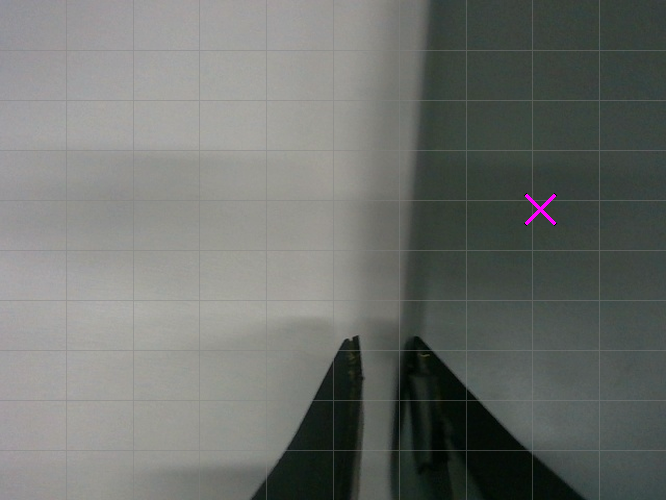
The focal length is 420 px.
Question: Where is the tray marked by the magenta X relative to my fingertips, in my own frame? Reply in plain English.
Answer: Go 42 millimeters to the right, 26 millimeters up and 24 millimeters forward.

